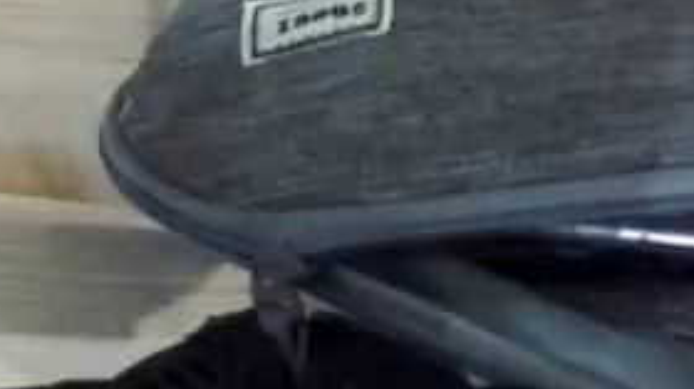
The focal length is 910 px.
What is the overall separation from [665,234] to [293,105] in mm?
100

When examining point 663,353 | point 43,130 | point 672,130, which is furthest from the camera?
point 43,130

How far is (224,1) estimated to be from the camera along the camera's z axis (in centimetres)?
23.6

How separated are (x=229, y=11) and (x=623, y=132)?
0.102 metres

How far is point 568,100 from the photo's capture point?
188 millimetres

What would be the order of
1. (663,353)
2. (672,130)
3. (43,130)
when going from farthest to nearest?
(43,130)
(663,353)
(672,130)

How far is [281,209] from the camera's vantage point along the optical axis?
198 millimetres

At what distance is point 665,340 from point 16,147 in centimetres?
20.0

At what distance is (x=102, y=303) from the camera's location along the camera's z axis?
300 mm

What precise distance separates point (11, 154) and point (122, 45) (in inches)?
2.10

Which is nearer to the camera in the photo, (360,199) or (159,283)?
(360,199)

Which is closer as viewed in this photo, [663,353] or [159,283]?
[663,353]

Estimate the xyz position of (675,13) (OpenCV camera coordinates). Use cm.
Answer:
(7.5, -4.1, 21.8)

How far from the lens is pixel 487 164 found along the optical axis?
200 mm

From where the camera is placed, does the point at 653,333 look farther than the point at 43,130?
No

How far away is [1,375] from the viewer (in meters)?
0.313

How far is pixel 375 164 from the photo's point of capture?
20.2 cm

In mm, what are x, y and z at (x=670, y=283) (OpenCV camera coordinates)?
(82, 23, 236)

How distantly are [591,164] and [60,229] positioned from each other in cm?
17.5

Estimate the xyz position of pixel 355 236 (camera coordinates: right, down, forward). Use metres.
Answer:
(0.002, 0.009, 0.195)

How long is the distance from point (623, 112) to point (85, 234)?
0.178 metres

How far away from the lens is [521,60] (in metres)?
0.197

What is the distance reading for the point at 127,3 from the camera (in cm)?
26.8
